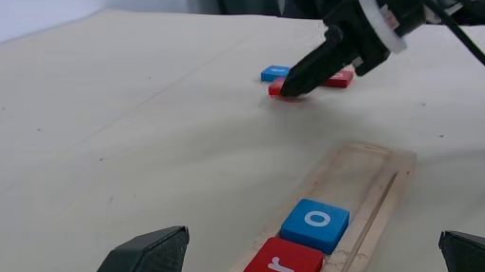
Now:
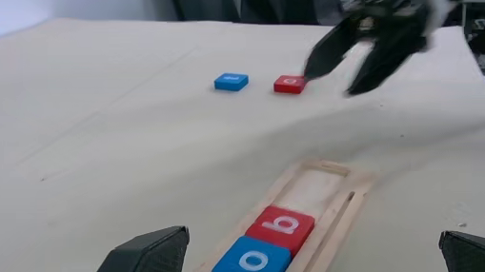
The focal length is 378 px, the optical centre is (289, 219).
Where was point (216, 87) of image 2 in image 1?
[263, 79]
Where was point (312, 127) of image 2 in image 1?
[356, 119]
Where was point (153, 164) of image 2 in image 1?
[202, 147]
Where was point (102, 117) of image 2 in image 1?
[153, 103]
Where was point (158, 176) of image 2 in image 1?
[207, 159]
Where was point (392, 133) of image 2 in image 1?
[436, 127]
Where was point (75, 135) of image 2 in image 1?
[129, 119]
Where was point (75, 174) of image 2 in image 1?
[129, 154]
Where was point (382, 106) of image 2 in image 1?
[427, 101]
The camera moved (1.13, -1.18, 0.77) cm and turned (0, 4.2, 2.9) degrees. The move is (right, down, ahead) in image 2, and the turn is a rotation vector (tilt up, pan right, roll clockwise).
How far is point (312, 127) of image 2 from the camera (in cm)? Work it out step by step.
In image 1: (356, 119)
Lens distortion: small
Without the rotation = (356, 119) rotated by (0, -4.2, -2.9) degrees = (323, 117)
Shift in x = 323 - 312 = 11 px
Pixels from centre = 323 - 289 = 34 px
Depth = (focal length * move right - pixels from centre * move ahead) / shift = (378 * 1.13 - 34 * 0.77) / 11 = (427.14 - 26.18) / 11 = 400.96 / 11 = 36.5 cm
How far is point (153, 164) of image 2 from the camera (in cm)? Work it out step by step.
In image 1: (202, 147)
Lens distortion: small
Without the rotation = (202, 147) rotated by (0, -4.2, -2.9) degrees = (169, 151)
Shift in x = 169 - 153 = 16 px
Pixels from centre = 169 - 289 = -120 px
Depth = (focal length * move right - pixels from centre * move ahead) / shift = (378 * 1.13 - (-120) * 0.77) / 16 = (427.14 - (-92.4)) / 16 = 519.54 / 16 = 32.5 cm
